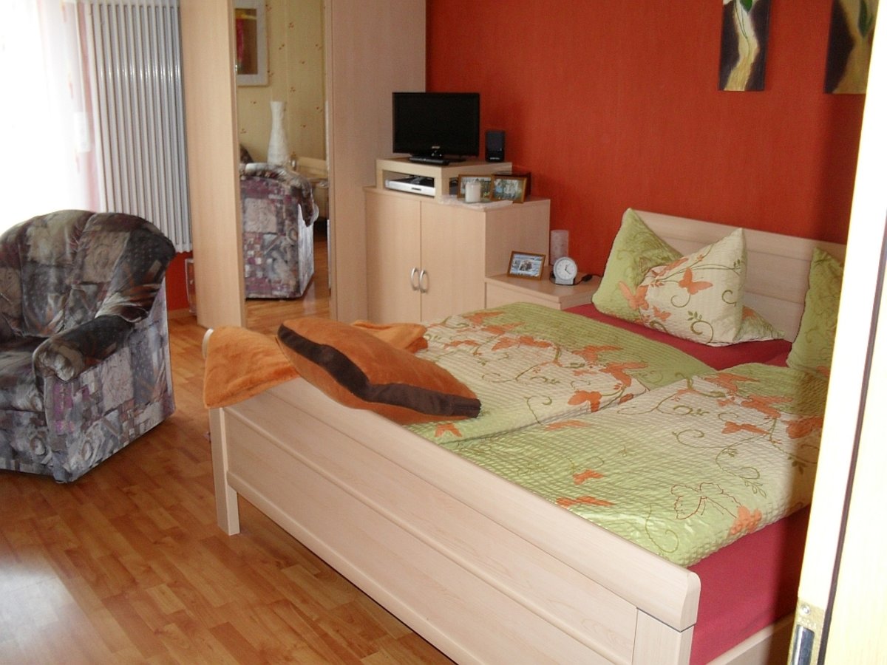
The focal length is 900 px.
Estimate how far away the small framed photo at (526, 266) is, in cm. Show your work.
Opposite edges: (509, 263), (543, 267)
Real size ≈ 16.7 cm
Size in pixels = √((543 - 509)² + (267 - 263)²) = 34 px
Distance from the camera = focal length · real size / size in pixels = 900 · 16.7 / 34 = 442.1 cm
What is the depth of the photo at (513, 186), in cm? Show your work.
Opposite edges: (492, 188), (530, 188)
Real size ≈ 18.7 cm
Size in pixels = 530 - 492 = 38 px
Distance from the camera = focal length · real size / size in pixels = 900 · 18.7 / 38 = 442.9 cm
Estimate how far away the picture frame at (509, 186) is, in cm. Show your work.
Opposite edges: (492, 188), (530, 188)
Real size ≈ 18.7 cm
Size in pixels = 530 - 492 = 38 px
Distance from the camera = focal length · real size / size in pixels = 900 · 18.7 / 38 = 442.9 cm
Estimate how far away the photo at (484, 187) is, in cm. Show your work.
Opposite edges: (458, 186), (492, 186)
Real size ≈ 17.1 cm
Size in pixels = 492 - 458 = 34 px
Distance from the camera = focal length · real size / size in pixels = 900 · 17.1 / 34 = 452.6 cm
